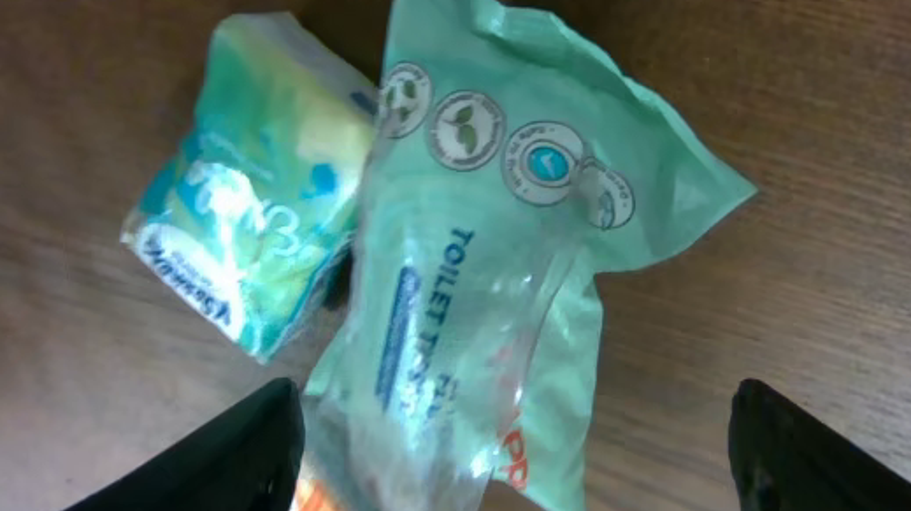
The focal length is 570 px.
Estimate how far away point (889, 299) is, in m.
0.13
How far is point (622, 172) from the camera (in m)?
0.09
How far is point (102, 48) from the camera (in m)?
0.17
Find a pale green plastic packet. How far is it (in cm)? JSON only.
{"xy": [545, 181], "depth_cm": 9.4}
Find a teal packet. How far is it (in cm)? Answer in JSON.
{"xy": [241, 222], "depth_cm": 13.1}
